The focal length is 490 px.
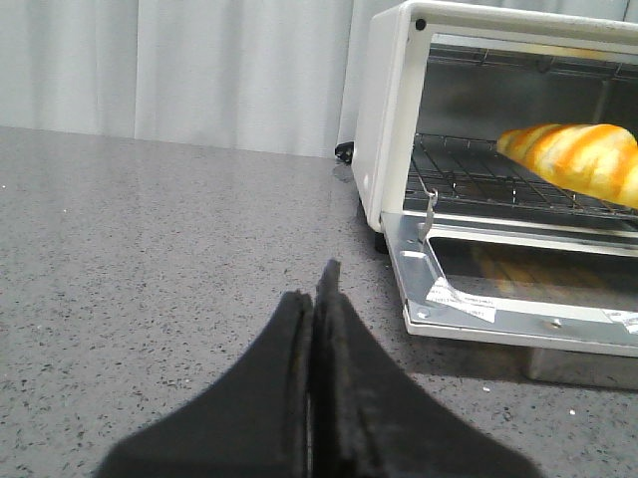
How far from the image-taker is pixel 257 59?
2.390 feet

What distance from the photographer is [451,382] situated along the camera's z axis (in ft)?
0.889

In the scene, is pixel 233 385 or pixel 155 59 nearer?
pixel 233 385

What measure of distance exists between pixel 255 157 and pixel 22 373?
53.3 centimetres

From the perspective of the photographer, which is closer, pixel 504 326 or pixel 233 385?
pixel 233 385

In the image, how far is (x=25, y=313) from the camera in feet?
0.963

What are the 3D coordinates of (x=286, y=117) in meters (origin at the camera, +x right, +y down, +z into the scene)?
(-0.052, -0.156, 0.762)

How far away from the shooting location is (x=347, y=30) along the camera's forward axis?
0.719 metres

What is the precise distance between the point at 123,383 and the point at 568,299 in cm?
32.4

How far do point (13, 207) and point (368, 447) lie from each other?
0.487 meters

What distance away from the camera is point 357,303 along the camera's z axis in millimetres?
345

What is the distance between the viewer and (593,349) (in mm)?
264

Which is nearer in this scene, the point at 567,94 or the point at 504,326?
the point at 504,326

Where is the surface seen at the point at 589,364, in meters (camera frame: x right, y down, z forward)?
(0.150, 0.082, 0.273)

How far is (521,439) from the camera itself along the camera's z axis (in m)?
0.236

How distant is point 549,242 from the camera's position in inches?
15.28

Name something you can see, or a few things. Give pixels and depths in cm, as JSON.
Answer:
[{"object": "oven", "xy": [384, 120], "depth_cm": 38.0}]

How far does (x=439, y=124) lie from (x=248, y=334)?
42.8cm
